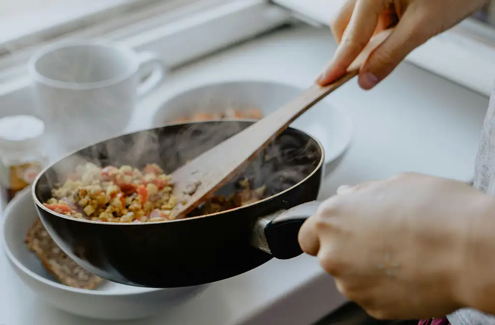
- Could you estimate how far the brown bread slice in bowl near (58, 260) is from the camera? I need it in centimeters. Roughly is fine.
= 70
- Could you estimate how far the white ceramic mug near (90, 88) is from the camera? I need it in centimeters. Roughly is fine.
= 77
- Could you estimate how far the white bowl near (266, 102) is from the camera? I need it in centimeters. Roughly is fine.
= 90
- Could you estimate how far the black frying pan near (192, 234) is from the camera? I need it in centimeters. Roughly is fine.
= 59
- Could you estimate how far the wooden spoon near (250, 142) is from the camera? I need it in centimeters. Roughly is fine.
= 68
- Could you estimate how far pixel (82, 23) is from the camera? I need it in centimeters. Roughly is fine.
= 96
